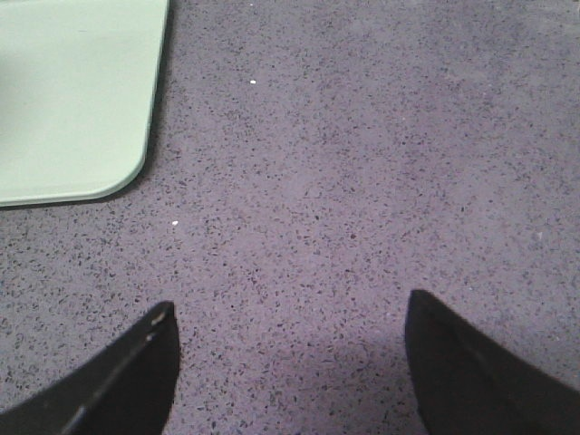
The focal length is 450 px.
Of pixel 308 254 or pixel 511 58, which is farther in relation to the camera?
pixel 511 58

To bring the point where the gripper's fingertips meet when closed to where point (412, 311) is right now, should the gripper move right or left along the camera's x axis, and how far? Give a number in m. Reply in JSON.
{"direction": "right", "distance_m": 0.027}

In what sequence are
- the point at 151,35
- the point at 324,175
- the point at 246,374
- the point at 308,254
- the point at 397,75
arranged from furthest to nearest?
the point at 151,35
the point at 397,75
the point at 324,175
the point at 308,254
the point at 246,374

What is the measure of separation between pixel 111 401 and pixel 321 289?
0.646 feet

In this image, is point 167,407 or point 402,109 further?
point 402,109

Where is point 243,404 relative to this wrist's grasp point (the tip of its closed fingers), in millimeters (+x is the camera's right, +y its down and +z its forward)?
(-26, 70, 115)

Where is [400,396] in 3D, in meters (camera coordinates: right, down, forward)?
(0.058, 0.097, 0.229)

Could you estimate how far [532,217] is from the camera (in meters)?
0.283

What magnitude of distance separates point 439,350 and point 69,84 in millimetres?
382

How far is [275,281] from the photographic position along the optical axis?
0.882 ft

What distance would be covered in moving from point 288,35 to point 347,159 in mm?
153

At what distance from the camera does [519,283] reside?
0.259 meters

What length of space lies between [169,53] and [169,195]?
15.6cm

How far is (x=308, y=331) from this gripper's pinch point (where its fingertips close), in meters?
0.140

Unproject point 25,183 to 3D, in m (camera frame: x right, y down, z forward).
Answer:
(-0.186, -0.017, 0.321)

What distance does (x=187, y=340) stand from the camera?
252mm

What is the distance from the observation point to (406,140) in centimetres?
32.4

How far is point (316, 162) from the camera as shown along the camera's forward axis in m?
0.318

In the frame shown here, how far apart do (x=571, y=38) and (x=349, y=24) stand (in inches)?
7.31

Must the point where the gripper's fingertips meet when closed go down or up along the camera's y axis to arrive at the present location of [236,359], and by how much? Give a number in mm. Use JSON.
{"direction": "down", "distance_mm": 51}

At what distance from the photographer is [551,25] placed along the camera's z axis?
0.387 meters

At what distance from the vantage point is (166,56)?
0.396 metres

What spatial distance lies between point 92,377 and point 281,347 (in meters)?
0.177

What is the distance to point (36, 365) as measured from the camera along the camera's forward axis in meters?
0.249

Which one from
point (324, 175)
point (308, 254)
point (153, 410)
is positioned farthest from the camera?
point (324, 175)

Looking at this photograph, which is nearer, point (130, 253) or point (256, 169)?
point (130, 253)

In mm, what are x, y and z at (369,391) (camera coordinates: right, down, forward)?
(42, 95, 232)
